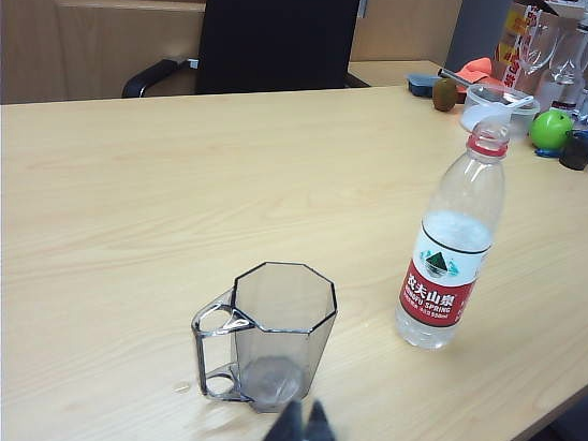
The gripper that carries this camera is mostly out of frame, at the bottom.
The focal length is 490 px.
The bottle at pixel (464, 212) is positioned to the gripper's right.
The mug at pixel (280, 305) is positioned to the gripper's left.
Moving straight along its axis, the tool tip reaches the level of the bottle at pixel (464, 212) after 29.4 centimeters.
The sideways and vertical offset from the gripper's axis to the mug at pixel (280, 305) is 5.3 centimeters to the left and 17.4 centimeters down.
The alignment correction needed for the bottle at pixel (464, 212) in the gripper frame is 9.9 centimeters to the right and 10.7 centimeters down.
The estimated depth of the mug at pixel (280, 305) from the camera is 40.3 centimeters.
